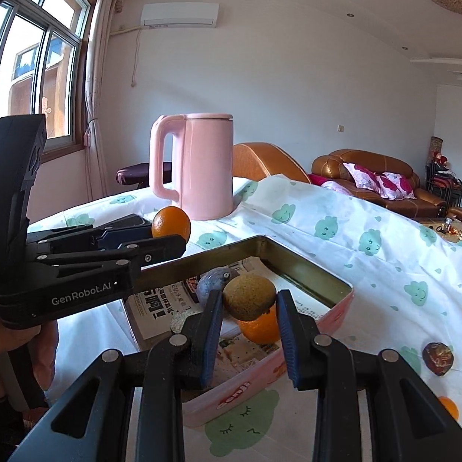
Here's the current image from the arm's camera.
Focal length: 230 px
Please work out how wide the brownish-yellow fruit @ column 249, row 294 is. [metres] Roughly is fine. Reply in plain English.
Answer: The brownish-yellow fruit @ column 249, row 294 is roughly 0.03 meters across.
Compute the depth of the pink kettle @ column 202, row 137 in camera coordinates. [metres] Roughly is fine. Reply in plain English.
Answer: In camera coordinates, the pink kettle @ column 202, row 137 has a depth of 0.39 meters.
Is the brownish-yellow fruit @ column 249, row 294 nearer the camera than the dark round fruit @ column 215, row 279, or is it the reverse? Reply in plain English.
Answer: Of the brownish-yellow fruit @ column 249, row 294 and the dark round fruit @ column 215, row 279, the lower depth value goes to the brownish-yellow fruit.
